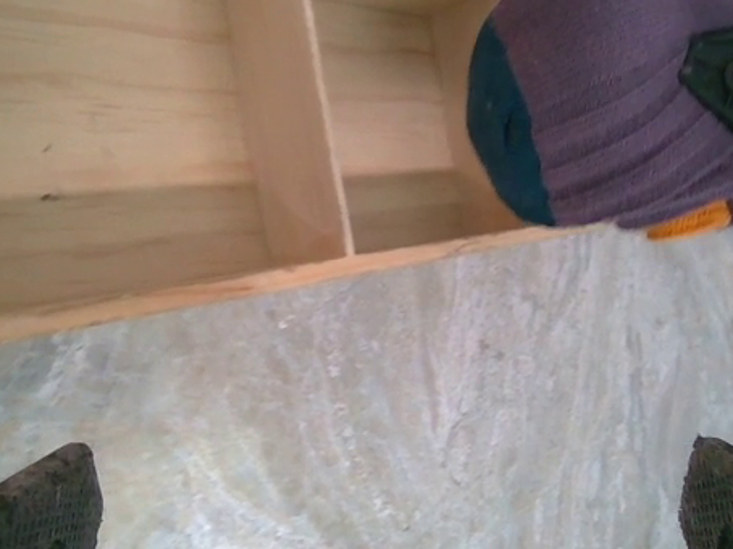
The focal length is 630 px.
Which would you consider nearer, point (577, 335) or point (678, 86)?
point (678, 86)

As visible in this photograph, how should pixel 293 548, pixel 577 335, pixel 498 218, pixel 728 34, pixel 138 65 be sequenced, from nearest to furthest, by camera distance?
pixel 728 34
pixel 138 65
pixel 293 548
pixel 498 218
pixel 577 335

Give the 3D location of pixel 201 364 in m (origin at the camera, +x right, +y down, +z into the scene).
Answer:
(-0.056, 0.030, 0.218)

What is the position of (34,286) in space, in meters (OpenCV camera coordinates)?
(-0.095, 0.003, 0.184)

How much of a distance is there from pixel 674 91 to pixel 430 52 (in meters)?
0.143

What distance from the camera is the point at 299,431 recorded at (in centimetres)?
24.0

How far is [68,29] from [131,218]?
0.198 feet

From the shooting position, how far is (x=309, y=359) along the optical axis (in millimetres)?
246

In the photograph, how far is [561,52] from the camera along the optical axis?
0.185 m

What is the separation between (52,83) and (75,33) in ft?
0.060

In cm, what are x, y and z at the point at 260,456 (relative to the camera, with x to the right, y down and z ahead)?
(-3.8, 6.5, 22.9)

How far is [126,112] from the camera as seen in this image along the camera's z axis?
0.666 ft

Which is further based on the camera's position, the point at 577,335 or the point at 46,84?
the point at 577,335

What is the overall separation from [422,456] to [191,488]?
107mm

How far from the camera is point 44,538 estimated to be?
0.270 ft

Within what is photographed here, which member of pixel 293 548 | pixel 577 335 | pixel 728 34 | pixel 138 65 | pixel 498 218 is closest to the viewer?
pixel 728 34

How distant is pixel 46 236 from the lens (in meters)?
0.186

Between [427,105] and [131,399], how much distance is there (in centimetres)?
17.9

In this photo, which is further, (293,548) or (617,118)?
(293,548)

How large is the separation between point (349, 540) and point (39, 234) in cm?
16.0

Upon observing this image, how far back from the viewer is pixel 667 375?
0.432 meters

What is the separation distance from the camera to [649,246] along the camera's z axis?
0.429m

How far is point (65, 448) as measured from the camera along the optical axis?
0.297 feet
